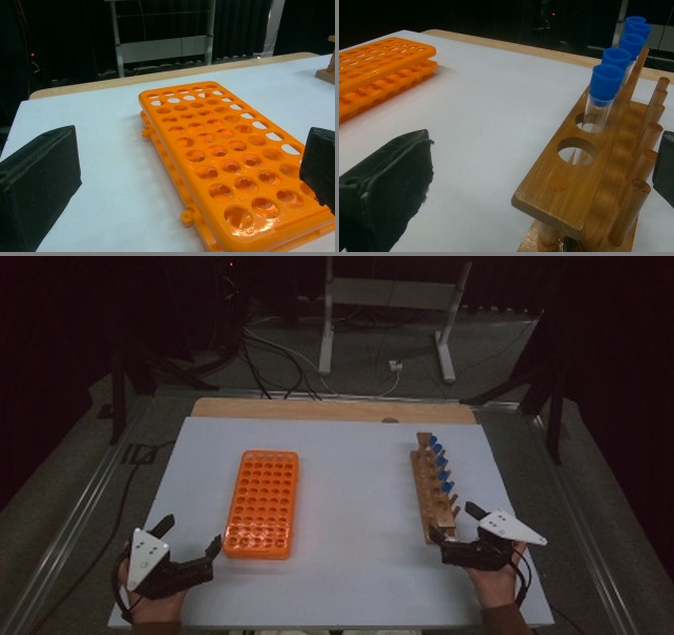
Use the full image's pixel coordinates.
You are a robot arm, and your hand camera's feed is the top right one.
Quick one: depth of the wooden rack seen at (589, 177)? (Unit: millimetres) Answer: About 113 millimetres
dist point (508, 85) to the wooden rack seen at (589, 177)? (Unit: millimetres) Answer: About 276 millimetres
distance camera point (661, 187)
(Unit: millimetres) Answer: About 80 millimetres
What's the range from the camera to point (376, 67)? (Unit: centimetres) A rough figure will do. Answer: About 34 centimetres
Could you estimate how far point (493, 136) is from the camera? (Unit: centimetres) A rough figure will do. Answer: About 27 centimetres
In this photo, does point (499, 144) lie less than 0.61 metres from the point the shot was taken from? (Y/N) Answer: Y
